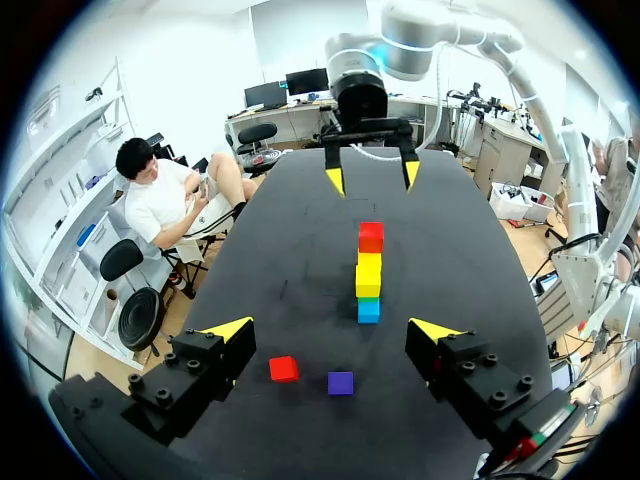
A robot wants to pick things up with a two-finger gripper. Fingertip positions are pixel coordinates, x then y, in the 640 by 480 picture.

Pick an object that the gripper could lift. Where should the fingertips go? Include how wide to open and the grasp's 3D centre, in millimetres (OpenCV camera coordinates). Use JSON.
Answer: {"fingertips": [[322, 385], [360, 384]], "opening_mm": 50, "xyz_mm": [15, 184, 231]}

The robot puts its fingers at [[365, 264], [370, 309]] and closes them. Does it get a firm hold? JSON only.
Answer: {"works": false, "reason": "finger_hits_object"}

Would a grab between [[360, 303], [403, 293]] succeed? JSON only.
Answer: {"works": false, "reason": "slips"}

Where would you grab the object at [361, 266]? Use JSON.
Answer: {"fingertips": [[350, 255], [390, 260]]}

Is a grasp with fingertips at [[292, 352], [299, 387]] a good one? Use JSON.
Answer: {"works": true}

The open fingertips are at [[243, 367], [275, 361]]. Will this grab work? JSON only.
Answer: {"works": false, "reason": "finger_hits_object"}

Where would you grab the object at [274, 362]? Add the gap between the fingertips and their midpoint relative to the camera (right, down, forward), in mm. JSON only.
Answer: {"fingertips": [[268, 373], [305, 368]], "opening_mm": 53, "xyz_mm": [-60, 175, 250]}

